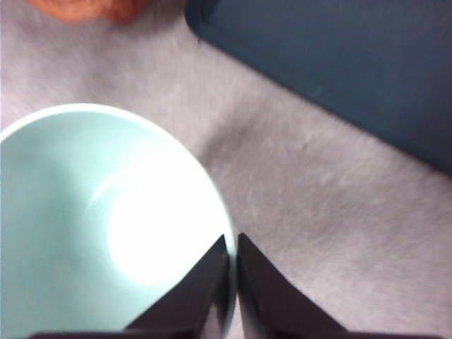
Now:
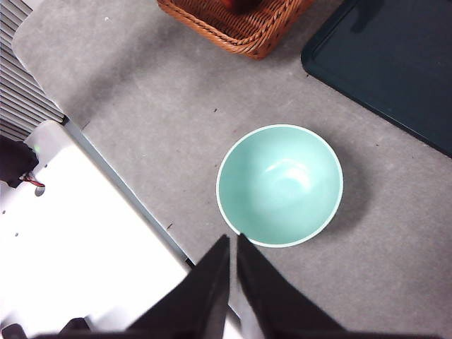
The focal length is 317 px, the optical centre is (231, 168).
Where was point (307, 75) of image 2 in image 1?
[198, 42]
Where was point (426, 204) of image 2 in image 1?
[382, 231]
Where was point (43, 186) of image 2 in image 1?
out of view
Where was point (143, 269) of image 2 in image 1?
out of view
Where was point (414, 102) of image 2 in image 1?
[352, 74]
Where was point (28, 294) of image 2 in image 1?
out of view
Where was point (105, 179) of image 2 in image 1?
out of view
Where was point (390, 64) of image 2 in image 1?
[315, 16]
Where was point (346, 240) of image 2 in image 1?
hidden
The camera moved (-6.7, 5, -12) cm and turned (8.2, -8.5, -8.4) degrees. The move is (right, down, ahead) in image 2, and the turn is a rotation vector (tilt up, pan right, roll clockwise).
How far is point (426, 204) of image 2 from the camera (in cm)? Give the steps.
Same point in image 1: (382, 231)
Lens distortion: small
Corrected for the turn = (382, 231) rotated by (-8.2, 8.5, 8.4) degrees = (437, 316)
Disparity in y = 316 - 204 = 112 px
Pixels from centre = 316 - 168 = 148 px
Depth = (focal length · move down - pixels from centre · move ahead) / disparity = (317 · 5 - 148 · (-12)) / 112 = (1585 - (-1776)) / 112 = 3361 / 112 = 30.0 cm
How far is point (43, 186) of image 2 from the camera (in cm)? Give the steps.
Same point in image 1: out of view, so can't triangulate
Depth by eye ≈ 47.4 cm
